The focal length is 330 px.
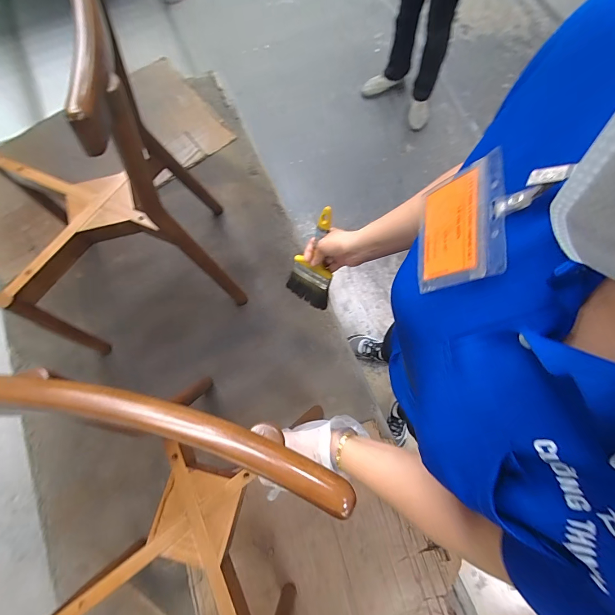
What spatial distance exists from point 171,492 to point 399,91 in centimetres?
204.1

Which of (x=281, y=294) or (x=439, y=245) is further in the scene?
(x=281, y=294)

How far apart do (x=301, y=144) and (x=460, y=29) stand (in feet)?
3.568

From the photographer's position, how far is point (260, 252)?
1154mm

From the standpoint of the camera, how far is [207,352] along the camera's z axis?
1.029m

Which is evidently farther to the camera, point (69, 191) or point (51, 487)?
point (51, 487)

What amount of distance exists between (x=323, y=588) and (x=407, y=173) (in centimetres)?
174.4

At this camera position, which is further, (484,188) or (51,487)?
(51,487)

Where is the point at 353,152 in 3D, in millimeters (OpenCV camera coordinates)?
(245, -834, 1745)

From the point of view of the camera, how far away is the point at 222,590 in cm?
54.3

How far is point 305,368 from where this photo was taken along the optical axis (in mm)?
1035

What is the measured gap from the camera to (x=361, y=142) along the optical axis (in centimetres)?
175.1

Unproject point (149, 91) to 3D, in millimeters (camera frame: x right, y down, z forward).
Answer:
(-651, -890, 1336)

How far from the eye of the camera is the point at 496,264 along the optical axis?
0.234 metres

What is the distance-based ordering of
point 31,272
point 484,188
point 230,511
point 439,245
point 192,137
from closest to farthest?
point 484,188 → point 439,245 → point 230,511 → point 31,272 → point 192,137

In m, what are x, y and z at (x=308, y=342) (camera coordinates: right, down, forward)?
(0.004, 0.115, 1.064)

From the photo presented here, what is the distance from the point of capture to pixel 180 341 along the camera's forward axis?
3.328 ft

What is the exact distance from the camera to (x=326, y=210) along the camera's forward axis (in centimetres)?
59.8

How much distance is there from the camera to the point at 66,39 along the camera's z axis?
179.8cm

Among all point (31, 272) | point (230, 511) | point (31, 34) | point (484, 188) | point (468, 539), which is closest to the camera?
point (484, 188)

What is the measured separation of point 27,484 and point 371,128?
2315mm

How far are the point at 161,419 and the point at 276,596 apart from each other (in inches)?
34.63

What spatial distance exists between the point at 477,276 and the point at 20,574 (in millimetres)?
1927
